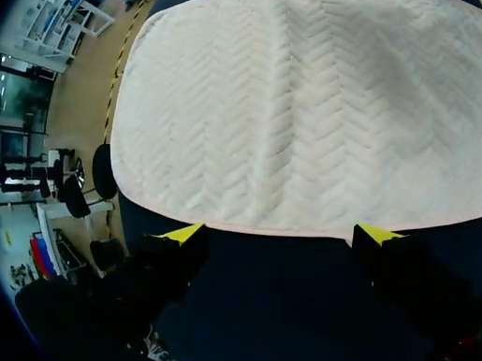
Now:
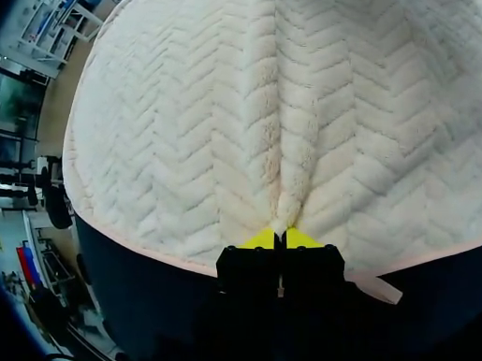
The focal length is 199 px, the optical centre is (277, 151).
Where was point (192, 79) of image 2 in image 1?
[231, 102]
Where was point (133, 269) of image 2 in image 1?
hidden
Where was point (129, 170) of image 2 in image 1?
[182, 163]
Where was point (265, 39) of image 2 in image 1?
[281, 78]
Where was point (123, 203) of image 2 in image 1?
[175, 187]
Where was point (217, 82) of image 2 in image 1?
[249, 107]
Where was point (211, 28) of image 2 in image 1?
[242, 63]
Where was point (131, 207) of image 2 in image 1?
[183, 189]
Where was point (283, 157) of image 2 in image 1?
[291, 157]
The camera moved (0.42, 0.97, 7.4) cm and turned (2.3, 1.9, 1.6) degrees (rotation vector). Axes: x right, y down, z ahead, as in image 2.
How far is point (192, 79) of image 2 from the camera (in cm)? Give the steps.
Same point in image 1: (231, 102)
Lens distortion: too large to triangulate
Depth ≈ 12.3 cm
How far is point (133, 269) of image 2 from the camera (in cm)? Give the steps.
Same point in image 1: hidden, so can't triangulate
Depth ≈ 11.9 cm
